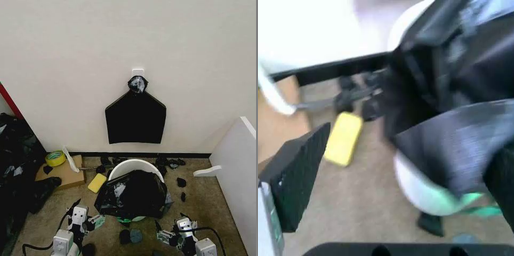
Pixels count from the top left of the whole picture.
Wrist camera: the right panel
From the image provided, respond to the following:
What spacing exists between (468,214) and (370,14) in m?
0.47

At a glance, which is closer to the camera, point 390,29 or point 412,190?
point 412,190

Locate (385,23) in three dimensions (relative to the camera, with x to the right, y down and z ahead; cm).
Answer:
(-0.1, -23.4, 52.1)

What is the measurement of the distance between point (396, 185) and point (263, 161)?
1.034ft

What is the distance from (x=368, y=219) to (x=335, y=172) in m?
0.13

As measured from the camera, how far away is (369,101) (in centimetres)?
55.3

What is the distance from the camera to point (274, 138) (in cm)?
42.3

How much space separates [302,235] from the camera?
38.5cm

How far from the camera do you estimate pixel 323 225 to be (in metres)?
0.40

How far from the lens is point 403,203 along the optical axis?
0.42 metres

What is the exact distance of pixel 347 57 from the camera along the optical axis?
1.874ft

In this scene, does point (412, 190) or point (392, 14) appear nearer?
point (412, 190)

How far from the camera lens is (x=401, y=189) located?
43.6cm

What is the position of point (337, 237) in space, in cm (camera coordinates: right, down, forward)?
(-10.8, 18.3, 38.6)

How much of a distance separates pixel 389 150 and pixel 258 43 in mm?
417

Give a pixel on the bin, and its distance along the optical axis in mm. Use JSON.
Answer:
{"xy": [427, 194], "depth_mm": 354}

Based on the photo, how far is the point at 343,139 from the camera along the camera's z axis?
18.51 inches
